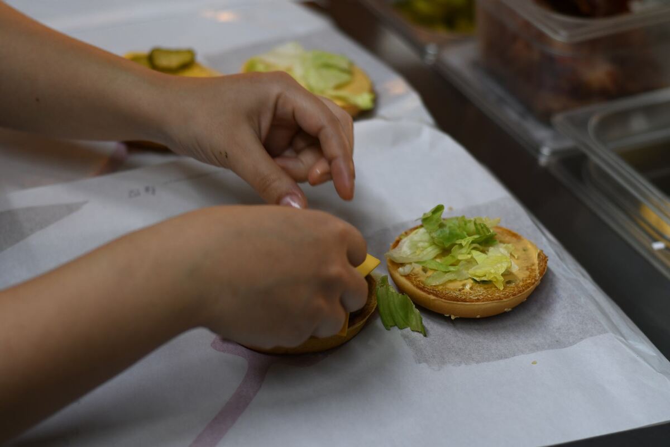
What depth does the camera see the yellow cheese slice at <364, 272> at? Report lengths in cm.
Close to 62.8 cm.
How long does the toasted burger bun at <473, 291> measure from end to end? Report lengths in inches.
About 3.7 in.
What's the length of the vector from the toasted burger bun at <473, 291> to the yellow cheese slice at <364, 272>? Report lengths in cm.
Somewhere around 7.2 cm.
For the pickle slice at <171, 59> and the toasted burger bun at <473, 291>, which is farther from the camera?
Looks like the pickle slice.
